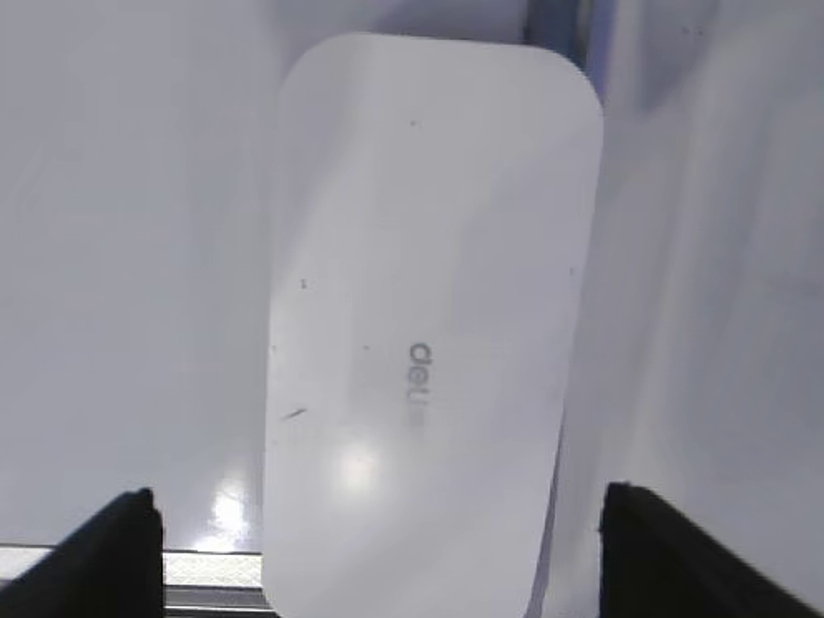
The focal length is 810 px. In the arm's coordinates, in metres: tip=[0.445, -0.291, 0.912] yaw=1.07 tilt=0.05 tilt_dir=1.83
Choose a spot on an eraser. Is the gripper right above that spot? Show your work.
Eraser: pixel (426, 333)
Going straight down, the gripper lands at: (367, 398)
Offset right in the picture ≈ 0.012 m
Offset up in the picture ≈ 0.013 m
Picture right, in the arm's axes = (cos(yaw), sin(yaw)) = (cos(1.07), sin(1.07)) = (0.480, 0.877)
Picture up, in the arm's axes = (-sin(yaw), cos(yaw)) = (-0.877, 0.480)
Move = offset right × picture right + offset up × picture up = 0.012 × (0.480, 0.877) + 0.013 × (-0.877, 0.480) = (-0.006, 0.017) m
New position = tip + move = (0.445, -0.291) + (-0.006, 0.017) = (0.439, -0.274) m
Distance to move = √((-0.006)² + 0.017²) = 0.018 m
Lined up (within 0.02 m)? 0.018 < 0.02, so yes
